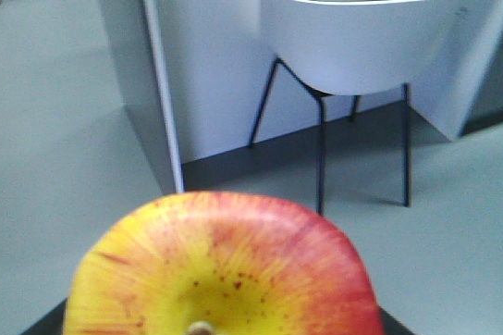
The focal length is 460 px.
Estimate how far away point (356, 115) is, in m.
1.998
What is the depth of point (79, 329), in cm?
8.8
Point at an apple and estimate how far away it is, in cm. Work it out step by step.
Pixel: (222, 324)
Opposite edges: (65, 317), (379, 317)
Span in pixels = 379 - 65 = 314 px
True span ~ 6.3 cm
Distance = focal length * true span / span in pixels = 460 * 6.3 / 314 = 9.2 cm
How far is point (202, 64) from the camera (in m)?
1.511
